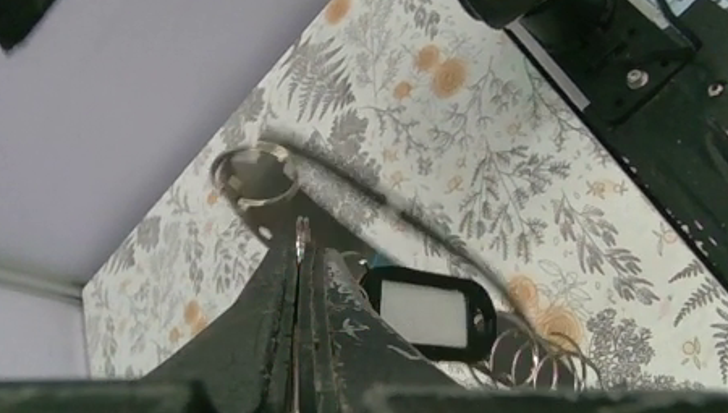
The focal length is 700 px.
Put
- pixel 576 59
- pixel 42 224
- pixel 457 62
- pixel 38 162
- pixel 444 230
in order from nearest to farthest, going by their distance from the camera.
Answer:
pixel 576 59 < pixel 444 230 < pixel 457 62 < pixel 38 162 < pixel 42 224

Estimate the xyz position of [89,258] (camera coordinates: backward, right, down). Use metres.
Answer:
(-1.012, -0.409, 0.077)

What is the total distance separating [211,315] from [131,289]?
0.199 m

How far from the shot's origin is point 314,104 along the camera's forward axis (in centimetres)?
77.3

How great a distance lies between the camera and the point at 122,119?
0.859 m

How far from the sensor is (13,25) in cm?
14.6

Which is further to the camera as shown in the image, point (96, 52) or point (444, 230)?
point (96, 52)

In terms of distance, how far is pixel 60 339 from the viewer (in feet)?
3.212

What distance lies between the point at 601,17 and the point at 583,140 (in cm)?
9.4

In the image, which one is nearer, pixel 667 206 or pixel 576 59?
pixel 667 206

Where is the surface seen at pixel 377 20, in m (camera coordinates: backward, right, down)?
(-0.744, 0.014, -0.200)

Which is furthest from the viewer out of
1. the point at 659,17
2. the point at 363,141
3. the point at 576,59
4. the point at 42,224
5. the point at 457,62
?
the point at 42,224

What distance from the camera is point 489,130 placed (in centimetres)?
59.8

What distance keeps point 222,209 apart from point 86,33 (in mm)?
256

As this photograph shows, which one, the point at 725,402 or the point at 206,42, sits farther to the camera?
the point at 206,42

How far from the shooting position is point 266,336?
0.093 metres

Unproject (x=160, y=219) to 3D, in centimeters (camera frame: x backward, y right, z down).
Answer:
(-93.1, -27.7, 1.7)

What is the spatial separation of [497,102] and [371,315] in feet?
1.712

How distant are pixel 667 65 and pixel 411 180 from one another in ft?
0.769

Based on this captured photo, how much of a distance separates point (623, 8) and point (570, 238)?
17.9 centimetres

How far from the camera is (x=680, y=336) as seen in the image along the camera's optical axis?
0.451 m

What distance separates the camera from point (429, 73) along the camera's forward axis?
2.186 ft

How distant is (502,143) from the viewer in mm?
586
